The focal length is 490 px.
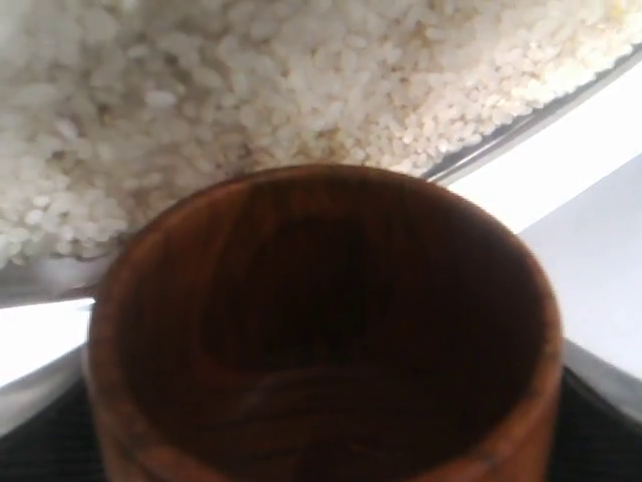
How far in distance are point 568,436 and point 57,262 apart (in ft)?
0.333

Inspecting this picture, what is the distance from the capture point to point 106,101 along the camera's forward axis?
0.259ft

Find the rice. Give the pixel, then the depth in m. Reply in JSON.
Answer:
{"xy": [252, 90], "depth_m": 0.089}

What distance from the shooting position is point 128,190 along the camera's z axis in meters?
0.096

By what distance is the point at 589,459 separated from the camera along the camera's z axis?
77mm

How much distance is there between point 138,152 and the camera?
0.090 metres

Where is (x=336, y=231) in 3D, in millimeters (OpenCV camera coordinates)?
(4, 2, 108)

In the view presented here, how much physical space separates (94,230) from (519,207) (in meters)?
0.282

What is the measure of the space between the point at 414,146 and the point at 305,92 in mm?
38

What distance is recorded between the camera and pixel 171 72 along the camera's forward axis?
3.12 inches

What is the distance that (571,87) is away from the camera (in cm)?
11.9

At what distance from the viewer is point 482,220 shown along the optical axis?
3.88 inches

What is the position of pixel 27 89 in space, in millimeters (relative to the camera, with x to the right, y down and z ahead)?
(-42, -19, 72)

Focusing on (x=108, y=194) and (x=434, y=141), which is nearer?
(x=108, y=194)

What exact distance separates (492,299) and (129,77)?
0.077m

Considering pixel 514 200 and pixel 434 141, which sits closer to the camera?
pixel 434 141

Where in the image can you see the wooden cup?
[321,332]

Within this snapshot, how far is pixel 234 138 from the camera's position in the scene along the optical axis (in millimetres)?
96
